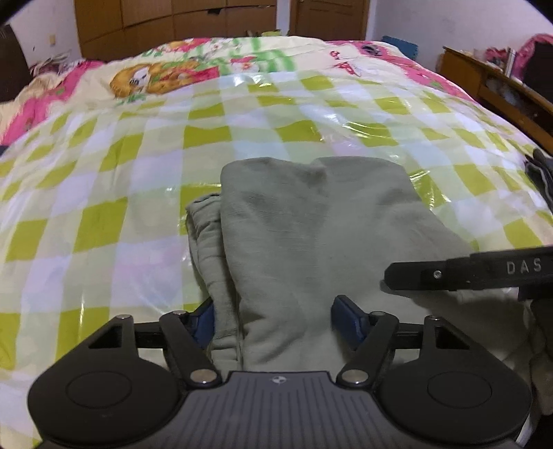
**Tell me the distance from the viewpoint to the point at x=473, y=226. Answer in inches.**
8.5

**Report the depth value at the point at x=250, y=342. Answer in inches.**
4.5

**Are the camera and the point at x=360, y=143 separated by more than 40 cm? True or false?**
false

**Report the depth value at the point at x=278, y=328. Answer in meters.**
0.119

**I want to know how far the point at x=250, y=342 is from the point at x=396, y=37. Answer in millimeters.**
2971

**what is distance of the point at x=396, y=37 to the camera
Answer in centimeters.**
181.1

